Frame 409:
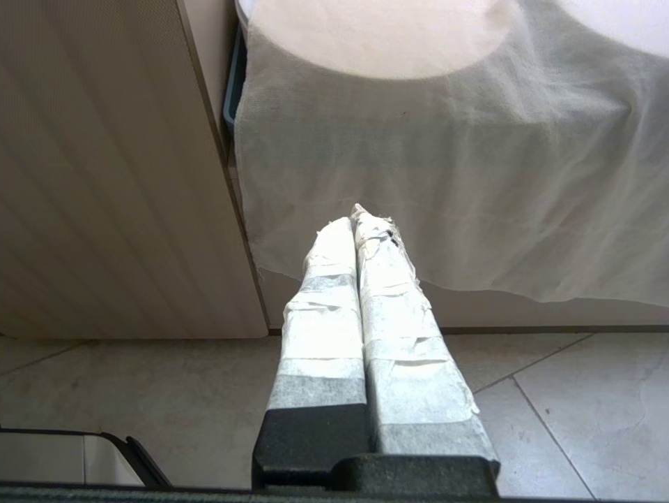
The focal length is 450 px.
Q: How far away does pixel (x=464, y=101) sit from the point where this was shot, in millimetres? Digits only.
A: 343
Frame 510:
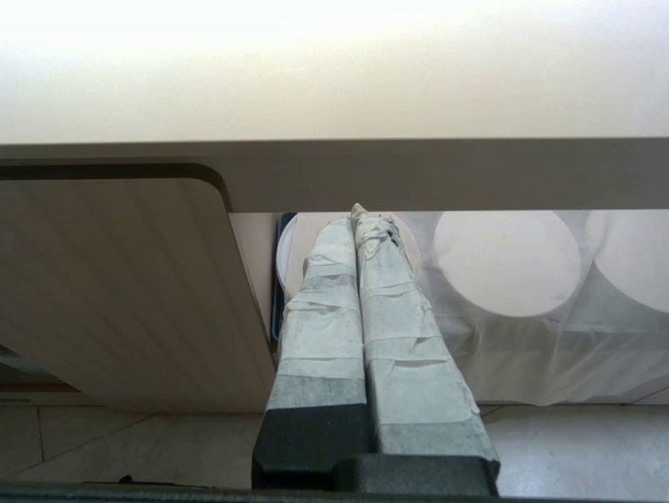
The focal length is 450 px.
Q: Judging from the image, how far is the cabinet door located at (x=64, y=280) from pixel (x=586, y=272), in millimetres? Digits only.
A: 754
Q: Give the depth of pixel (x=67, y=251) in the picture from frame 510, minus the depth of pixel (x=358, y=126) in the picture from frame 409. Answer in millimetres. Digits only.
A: 81
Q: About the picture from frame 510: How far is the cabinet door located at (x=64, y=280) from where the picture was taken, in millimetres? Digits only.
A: 482
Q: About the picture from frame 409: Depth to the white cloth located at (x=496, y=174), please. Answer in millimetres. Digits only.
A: 387
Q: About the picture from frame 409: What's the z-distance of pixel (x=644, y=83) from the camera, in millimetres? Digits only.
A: 353
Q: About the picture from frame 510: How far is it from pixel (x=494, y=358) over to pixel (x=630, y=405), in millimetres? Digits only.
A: 588
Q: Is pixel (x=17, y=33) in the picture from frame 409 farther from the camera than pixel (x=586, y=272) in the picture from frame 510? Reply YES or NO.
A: NO
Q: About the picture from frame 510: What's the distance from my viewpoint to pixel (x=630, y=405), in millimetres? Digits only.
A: 1092
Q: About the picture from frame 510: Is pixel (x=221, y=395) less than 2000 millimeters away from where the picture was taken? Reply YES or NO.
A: YES
